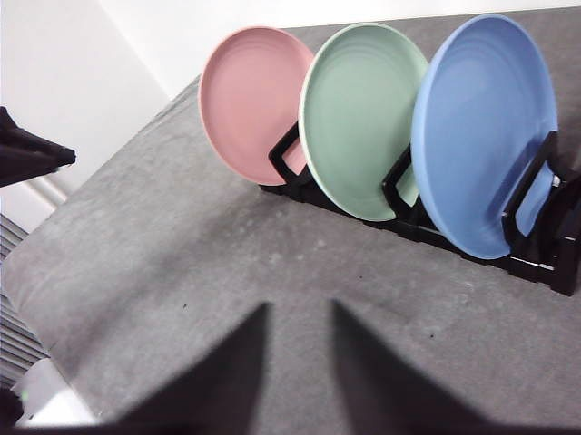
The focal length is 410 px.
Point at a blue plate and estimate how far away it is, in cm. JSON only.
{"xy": [481, 131], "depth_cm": 36.3}
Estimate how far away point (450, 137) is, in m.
0.341
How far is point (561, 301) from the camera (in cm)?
34.4
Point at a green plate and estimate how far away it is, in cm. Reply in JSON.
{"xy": [363, 118], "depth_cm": 43.3}
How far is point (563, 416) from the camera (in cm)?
29.3
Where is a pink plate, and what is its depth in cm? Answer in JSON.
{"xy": [255, 95], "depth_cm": 54.5}
